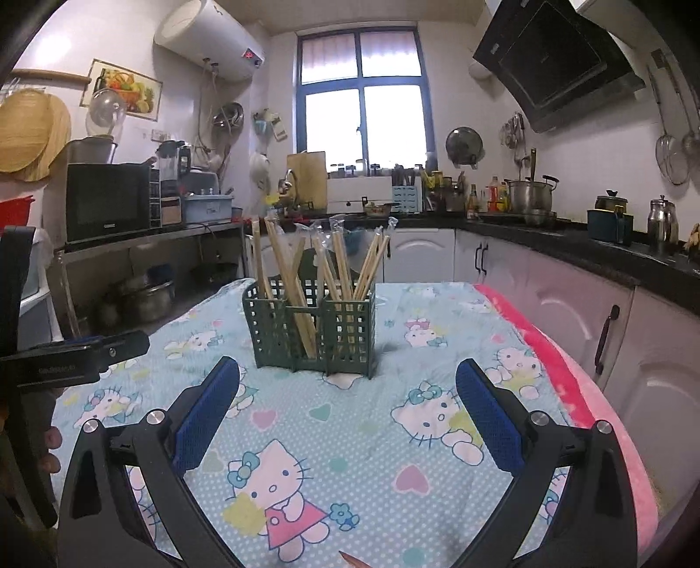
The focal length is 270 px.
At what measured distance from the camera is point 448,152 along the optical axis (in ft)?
5.73

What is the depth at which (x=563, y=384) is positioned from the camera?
0.833 feet

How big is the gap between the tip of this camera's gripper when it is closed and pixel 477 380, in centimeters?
6.3

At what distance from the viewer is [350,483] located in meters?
0.18

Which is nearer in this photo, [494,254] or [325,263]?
[325,263]

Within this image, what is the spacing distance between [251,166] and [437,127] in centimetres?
145.3

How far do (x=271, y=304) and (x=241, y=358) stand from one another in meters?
0.13

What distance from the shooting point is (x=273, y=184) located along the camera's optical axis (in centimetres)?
200.5

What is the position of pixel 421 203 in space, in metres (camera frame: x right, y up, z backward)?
(0.549, 0.618, -1.875)

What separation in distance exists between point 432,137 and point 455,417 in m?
2.12

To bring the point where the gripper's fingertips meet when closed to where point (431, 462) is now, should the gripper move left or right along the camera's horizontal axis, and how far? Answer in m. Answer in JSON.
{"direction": "right", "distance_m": 0.074}

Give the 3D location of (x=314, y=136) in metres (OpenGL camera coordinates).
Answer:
(-0.279, 1.267, -2.002)

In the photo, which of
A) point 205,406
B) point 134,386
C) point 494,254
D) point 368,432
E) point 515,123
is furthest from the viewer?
point 515,123

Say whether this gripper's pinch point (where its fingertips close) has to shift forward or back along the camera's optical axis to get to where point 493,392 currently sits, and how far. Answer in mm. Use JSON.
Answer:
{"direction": "back", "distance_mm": 49}

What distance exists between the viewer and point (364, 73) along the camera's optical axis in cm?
179.3

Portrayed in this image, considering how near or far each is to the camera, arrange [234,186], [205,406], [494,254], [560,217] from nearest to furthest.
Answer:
1. [205,406]
2. [494,254]
3. [560,217]
4. [234,186]

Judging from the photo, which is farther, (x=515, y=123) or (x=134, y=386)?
(x=515, y=123)

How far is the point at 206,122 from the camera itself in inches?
57.44

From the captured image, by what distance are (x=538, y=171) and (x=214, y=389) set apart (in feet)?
5.84

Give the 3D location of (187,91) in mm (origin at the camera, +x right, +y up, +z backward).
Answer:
(-1070, 1303, -1188)

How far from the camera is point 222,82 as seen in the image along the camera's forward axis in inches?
56.99

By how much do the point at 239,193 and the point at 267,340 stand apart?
1.72 metres

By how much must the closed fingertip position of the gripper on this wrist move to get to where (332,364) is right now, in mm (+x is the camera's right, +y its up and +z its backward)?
(-22, -68, -223)

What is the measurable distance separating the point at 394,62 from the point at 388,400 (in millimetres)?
2581

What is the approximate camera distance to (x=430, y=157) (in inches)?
72.33

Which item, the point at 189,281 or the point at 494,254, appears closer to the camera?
the point at 494,254

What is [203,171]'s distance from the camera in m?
1.34
